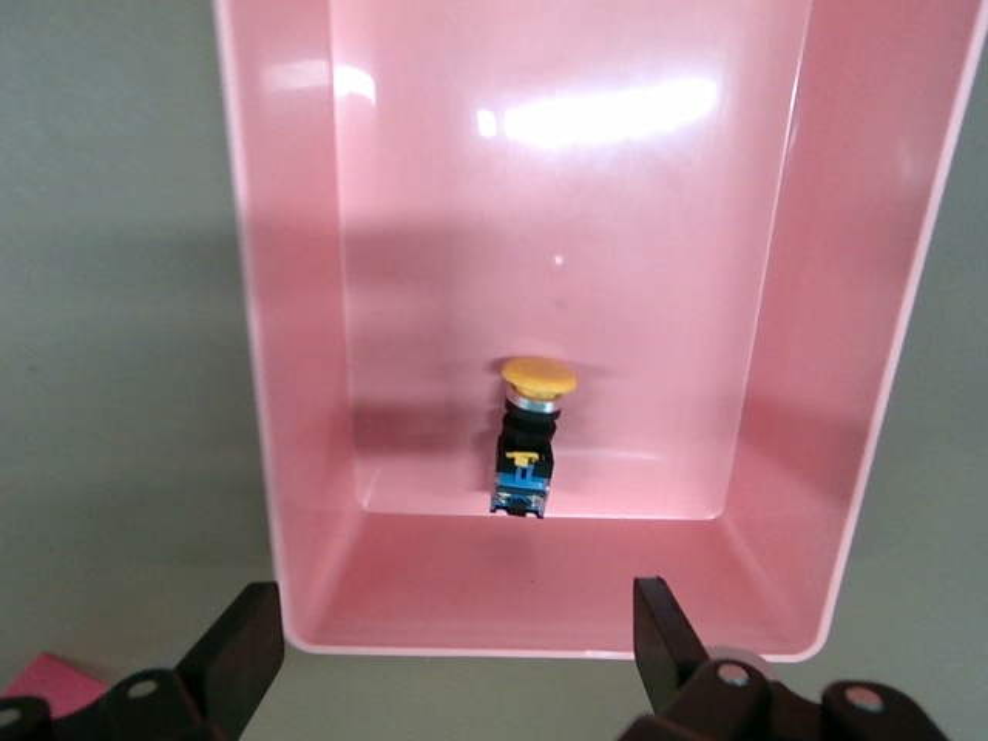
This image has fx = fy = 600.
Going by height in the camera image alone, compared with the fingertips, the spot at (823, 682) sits lower.
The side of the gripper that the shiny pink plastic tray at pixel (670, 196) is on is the right.
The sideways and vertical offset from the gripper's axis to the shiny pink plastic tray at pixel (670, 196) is 9.8 centimeters to the right and 13.1 centimeters up.
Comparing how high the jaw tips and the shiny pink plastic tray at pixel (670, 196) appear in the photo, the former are lower.
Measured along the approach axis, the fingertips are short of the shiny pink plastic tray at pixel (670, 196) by 14.5 centimeters.
